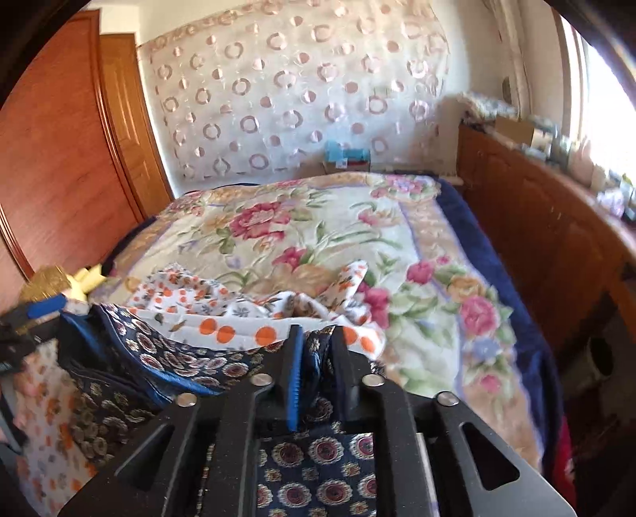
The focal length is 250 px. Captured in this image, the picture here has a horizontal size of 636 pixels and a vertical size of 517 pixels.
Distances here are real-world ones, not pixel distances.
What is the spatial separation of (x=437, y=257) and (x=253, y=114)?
1.62 m

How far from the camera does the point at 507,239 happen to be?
1.06 m

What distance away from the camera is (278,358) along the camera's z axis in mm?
90

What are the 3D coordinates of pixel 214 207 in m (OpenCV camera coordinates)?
(-0.503, -0.311, 1.102)

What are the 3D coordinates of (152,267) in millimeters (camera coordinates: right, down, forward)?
(-594, -12, 748)

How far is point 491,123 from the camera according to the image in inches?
40.36

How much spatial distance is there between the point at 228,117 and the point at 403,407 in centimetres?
202.0

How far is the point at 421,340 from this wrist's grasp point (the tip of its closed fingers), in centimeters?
44.1

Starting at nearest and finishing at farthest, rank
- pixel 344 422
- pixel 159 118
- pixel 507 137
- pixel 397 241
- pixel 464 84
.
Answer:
1. pixel 344 422
2. pixel 397 241
3. pixel 507 137
4. pixel 464 84
5. pixel 159 118

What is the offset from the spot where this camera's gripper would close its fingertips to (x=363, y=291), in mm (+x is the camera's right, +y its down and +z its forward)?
(112, 13, 476)

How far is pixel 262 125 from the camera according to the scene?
1.57 meters

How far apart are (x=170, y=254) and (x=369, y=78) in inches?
63.70

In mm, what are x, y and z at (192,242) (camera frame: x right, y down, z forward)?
(-491, -112, 879)

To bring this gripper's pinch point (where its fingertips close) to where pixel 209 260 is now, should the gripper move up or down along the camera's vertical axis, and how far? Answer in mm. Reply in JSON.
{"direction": "up", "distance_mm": 72}

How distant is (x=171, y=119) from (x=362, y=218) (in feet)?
6.06

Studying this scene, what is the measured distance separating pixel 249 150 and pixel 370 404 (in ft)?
6.52

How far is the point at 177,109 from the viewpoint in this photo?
4.724 feet

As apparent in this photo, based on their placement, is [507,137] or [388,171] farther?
[388,171]

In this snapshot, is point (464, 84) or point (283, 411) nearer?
point (283, 411)

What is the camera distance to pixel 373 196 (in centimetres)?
98.5

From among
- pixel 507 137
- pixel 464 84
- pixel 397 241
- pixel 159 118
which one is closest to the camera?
pixel 397 241

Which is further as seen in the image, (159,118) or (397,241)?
(159,118)

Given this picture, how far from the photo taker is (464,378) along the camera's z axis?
1.350 feet

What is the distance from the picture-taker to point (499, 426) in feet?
1.02

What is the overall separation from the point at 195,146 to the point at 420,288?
199.0 centimetres

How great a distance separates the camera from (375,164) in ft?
5.40

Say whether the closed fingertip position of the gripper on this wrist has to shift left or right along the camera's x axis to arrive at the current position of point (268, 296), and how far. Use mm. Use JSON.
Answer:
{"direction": "left", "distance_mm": 126}
